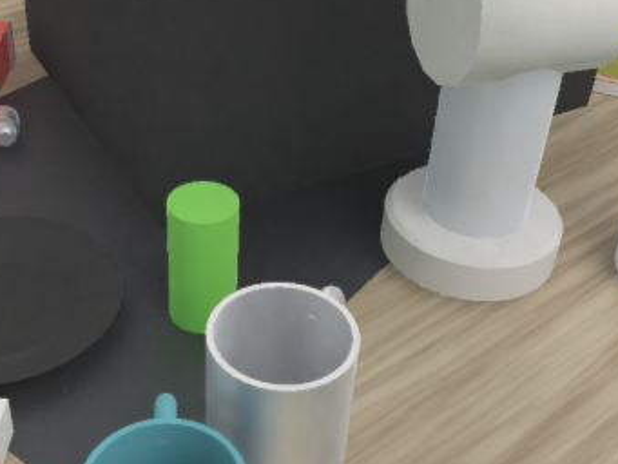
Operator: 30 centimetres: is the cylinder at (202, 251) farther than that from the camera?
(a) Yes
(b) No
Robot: a
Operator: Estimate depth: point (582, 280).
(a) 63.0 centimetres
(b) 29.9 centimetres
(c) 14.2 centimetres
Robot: a
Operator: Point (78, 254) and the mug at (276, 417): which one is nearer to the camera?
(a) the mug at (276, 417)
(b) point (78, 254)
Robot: a
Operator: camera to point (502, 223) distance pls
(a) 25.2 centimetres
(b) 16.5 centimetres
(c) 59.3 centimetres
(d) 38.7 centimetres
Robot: c
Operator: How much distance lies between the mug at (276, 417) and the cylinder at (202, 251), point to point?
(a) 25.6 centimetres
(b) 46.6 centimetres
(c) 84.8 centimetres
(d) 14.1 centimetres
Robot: d
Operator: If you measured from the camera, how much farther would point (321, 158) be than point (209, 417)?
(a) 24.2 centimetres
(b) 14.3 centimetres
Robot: a
